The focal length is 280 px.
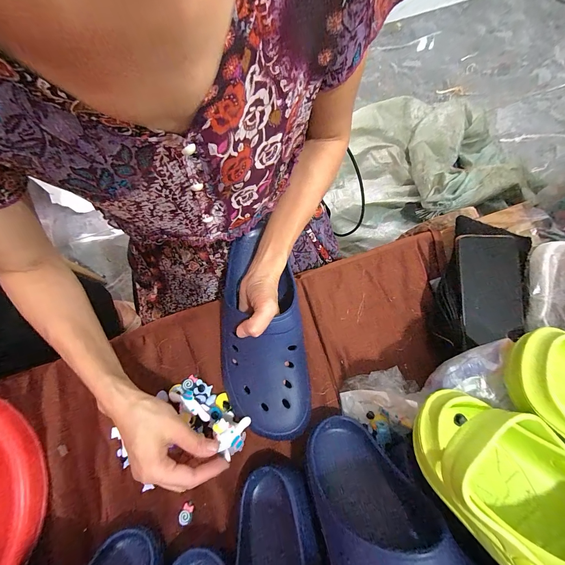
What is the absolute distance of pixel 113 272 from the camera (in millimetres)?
1129

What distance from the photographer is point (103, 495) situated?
0.379 m

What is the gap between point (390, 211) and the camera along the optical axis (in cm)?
96.5

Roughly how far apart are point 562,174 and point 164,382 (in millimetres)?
1806

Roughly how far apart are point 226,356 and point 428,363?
288 mm

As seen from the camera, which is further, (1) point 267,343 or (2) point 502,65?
(2) point 502,65

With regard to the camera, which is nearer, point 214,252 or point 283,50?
point 283,50

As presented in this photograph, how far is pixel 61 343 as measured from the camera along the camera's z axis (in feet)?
1.036

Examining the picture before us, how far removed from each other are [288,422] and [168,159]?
313mm

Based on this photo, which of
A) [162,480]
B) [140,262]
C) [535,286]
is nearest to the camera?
[162,480]

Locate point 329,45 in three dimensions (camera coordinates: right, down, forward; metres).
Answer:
(0.038, -0.192, 0.227)

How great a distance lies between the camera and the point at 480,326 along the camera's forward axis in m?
0.428

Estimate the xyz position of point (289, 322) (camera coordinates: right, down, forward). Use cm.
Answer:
(0.8, 4.9, 34.4)

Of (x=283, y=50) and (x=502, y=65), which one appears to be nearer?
(x=283, y=50)

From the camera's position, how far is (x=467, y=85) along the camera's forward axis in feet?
4.604

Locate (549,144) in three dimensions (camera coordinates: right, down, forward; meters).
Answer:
(1.274, -0.657, 1.339)

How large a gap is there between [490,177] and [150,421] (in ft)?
3.317

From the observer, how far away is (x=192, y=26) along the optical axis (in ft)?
0.520

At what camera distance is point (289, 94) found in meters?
0.228

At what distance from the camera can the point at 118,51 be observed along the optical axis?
0.157 m

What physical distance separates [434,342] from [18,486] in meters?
0.586

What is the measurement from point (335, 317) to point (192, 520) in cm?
33.1

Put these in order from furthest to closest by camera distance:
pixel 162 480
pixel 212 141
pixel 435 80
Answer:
pixel 435 80
pixel 162 480
pixel 212 141
